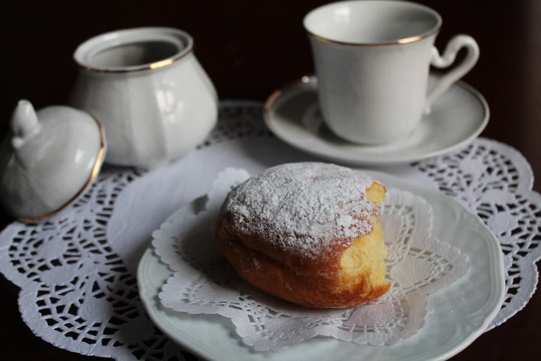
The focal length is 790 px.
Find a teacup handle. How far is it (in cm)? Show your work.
Pixel: (449, 62)
Edges: (425, 113), (470, 36)
Size in the image = sqrt((470 - 425)^2 + (113 - 36)^2) = 89 px
Actual size: about 5.8 cm
Depth = focal length * actual size / size in the image = 790 * 5.8 / 89 = 51.5 cm
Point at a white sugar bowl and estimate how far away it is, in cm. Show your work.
Pixel: (145, 93)
Edges: (95, 36), (192, 148)
Size in the image = sqrt((192 - 95)^2 + (148 - 36)^2) = 148 px
Actual size: about 9.3 cm
Depth = focal length * actual size / size in the image = 790 * 9.3 / 148 = 49.6 cm
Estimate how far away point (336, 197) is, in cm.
39.1
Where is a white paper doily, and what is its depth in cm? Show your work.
Pixel: (286, 318)
Edges: (171, 277), (464, 274)
Size in the image = sqrt((464 - 171)^2 + (277 - 274)^2) = 293 px
Actual size: about 14.4 cm
Depth = focal length * actual size / size in the image = 790 * 14.4 / 293 = 38.8 cm
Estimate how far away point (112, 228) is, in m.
0.461
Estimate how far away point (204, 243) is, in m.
0.422
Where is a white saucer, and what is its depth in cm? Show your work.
Pixel: (419, 145)
Edges: (267, 124), (486, 126)
Size in the image = sqrt((486 - 267)^2 + (126 - 124)^2) = 219 px
Actual size: about 14.6 cm
Depth = focal length * actual size / size in the image = 790 * 14.6 / 219 = 52.7 cm
